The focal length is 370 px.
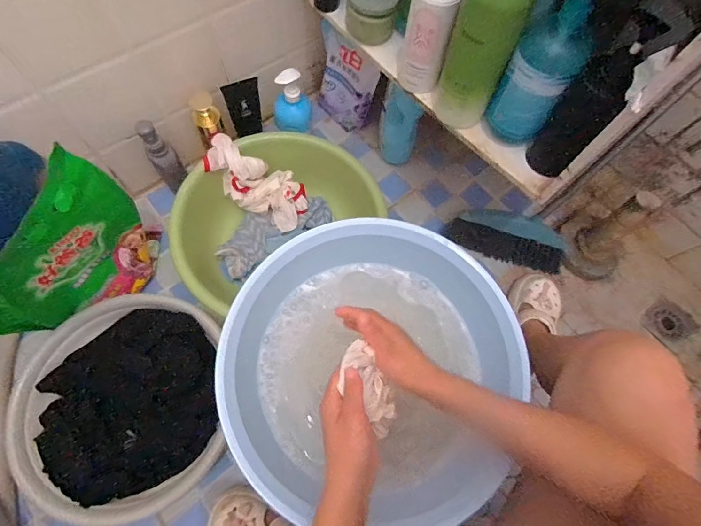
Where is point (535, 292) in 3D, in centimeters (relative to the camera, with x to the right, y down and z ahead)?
(40.6, 6.5, 80.5)

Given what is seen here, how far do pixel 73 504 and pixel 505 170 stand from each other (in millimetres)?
837

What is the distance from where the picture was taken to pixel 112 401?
0.65 meters

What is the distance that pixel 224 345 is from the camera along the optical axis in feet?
1.50

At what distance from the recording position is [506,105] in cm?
51.3

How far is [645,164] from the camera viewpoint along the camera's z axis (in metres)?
0.85

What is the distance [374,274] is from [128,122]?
0.56 metres

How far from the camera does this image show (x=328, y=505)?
1.076 ft

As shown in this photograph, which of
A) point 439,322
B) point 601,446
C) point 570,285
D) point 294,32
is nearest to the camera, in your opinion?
point 601,446

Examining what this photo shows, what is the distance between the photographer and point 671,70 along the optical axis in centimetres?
33.6

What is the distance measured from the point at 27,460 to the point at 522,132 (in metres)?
0.91

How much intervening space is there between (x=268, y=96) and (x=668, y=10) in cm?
76.1

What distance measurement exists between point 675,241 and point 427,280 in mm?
748

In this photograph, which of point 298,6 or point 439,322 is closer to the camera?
point 439,322

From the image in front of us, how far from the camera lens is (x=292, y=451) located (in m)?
0.50

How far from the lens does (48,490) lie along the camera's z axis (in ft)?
1.86

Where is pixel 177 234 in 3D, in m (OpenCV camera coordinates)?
(-0.329, -0.055, 0.700)

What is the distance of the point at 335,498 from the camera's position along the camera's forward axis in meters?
0.33

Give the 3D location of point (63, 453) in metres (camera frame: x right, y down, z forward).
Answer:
(-0.471, 0.313, 0.602)

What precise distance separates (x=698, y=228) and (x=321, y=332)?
0.93 meters

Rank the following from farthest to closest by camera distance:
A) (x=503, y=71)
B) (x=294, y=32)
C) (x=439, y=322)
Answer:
(x=294, y=32)
(x=439, y=322)
(x=503, y=71)

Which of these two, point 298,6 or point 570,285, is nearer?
point 298,6

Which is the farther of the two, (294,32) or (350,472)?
(294,32)
